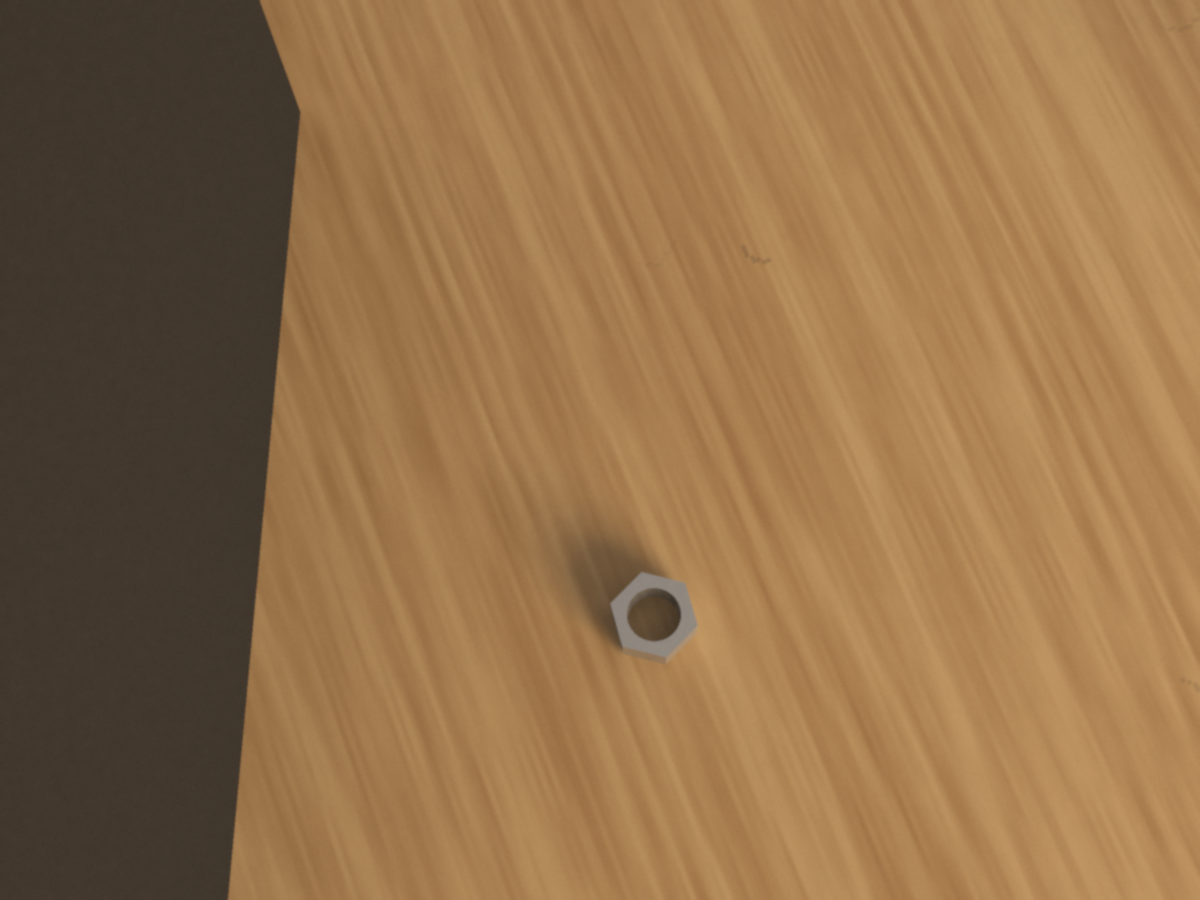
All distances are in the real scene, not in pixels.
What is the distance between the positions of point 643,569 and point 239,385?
0.243ft

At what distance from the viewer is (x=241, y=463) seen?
318 millimetres

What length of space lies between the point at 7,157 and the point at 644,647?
0.153 metres

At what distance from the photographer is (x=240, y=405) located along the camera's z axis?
315 mm

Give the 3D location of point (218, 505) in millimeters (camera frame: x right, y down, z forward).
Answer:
(-58, 8, 302)

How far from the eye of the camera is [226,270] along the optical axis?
0.302 m

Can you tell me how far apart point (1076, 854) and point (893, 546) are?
2.28 inches

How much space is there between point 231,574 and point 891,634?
10.9 centimetres

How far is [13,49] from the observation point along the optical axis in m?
0.200

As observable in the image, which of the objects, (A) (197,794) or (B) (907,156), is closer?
(A) (197,794)

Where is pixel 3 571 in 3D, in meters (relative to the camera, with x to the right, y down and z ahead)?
(-0.061, 0.012, 0.203)

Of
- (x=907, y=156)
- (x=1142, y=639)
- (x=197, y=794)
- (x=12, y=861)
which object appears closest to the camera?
(x=12, y=861)

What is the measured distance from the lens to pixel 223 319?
0.301 meters

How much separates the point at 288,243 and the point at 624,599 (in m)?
0.089

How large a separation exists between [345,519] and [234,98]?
0.075m

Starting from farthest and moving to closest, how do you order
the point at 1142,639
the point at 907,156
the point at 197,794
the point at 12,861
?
the point at 907,156 → the point at 1142,639 → the point at 197,794 → the point at 12,861

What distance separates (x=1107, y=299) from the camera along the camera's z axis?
34.5 centimetres

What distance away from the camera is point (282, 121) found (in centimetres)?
34.2

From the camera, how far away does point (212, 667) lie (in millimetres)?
302

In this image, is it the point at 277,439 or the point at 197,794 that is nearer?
the point at 197,794

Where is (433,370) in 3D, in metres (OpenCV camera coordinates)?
(-0.029, -0.014, 0.344)

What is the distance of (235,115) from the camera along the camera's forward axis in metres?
0.304
